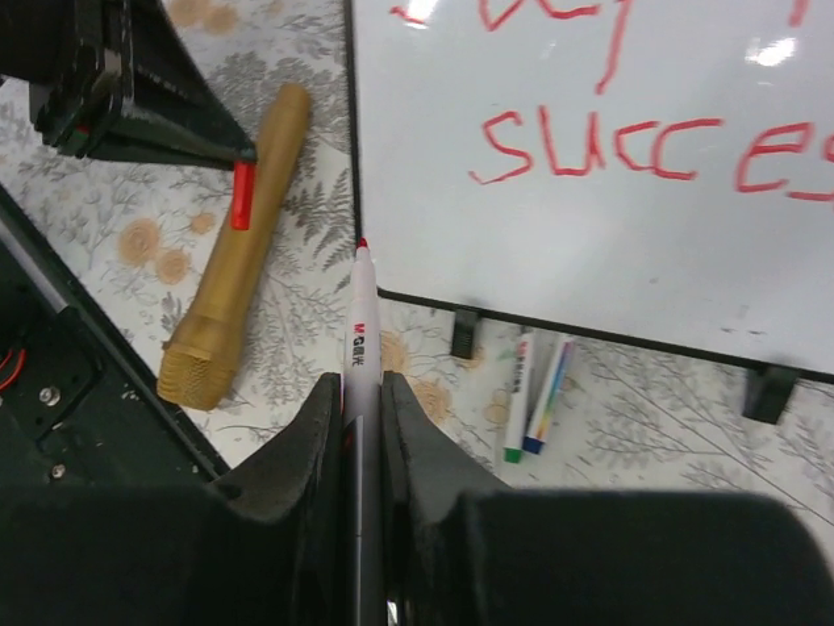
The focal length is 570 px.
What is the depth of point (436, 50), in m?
0.257
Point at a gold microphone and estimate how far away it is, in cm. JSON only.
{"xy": [199, 366], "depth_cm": 34.3}
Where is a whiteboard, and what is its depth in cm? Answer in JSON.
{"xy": [707, 232], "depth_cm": 25.4}
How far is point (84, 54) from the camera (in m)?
0.233
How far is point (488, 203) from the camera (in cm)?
28.7
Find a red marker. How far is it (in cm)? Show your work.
Location: (246, 168)
Edges: (239, 229), (245, 161)
Size in pixels = √((245 − 239)² + (229 − 161)²) = 68 px
True size ≈ 3.8 cm
Depth = focal length × true size / size in pixels = 570 × 3.8 / 68 = 31.9 cm
